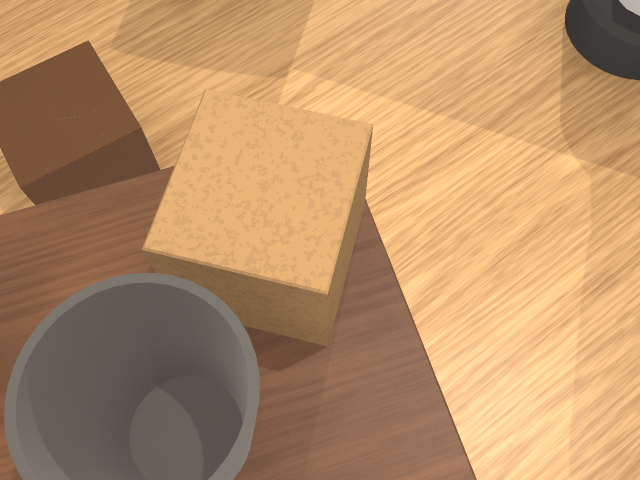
| the spot at (12, 110) distance from lens | 32 cm. |
| shallower of the block at (69, 128) and the box at (265, 211) | The box. |
| depth order the cup at (134, 386) vs the spot at (370, 250) - farther | The spot at (370, 250). |
| closest between the spot at (80, 253) and the spot at (9, 189) | The spot at (80, 253). |
| d_depth(the spot at (197, 454), the spot at (46, 381)) | 5 cm. |
| the spot at (219, 247) depth estimate | 22 cm. |
